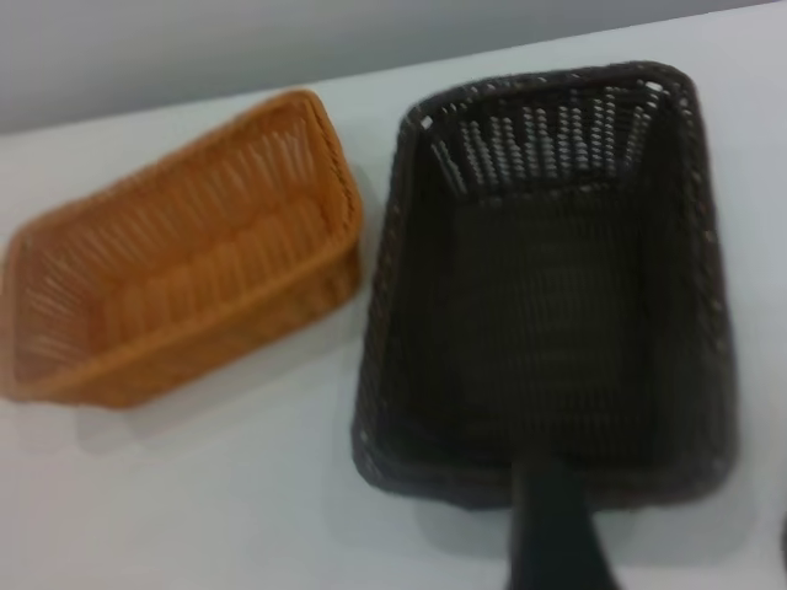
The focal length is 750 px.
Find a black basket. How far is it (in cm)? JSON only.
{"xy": [553, 282], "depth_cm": 54.2}
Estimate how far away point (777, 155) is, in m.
0.549
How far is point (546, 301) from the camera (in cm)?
53.5
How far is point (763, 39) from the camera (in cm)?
61.4
